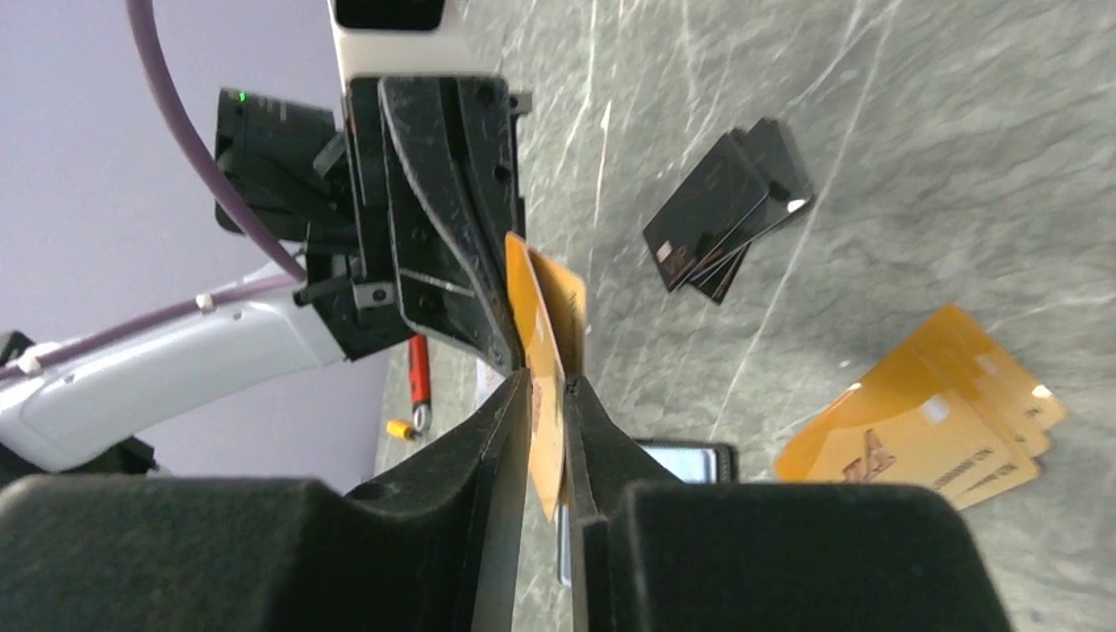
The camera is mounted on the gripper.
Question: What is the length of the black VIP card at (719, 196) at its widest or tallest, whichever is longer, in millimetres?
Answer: 82

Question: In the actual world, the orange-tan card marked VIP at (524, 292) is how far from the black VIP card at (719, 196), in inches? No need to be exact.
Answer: 7

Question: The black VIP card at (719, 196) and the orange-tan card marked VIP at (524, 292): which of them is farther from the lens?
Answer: black VIP card

